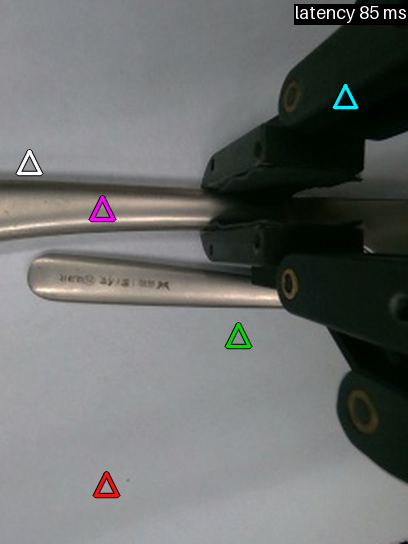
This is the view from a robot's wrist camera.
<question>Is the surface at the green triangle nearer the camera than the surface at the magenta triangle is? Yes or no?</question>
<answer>No</answer>
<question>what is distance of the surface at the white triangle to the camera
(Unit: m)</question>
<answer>0.096</answer>
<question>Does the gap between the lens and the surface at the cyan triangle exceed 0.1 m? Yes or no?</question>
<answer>No</answer>
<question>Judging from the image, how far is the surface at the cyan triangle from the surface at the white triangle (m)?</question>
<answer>0.080</answer>
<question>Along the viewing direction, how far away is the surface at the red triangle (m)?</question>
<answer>0.111</answer>
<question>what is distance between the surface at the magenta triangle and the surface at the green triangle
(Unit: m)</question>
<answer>0.055</answer>
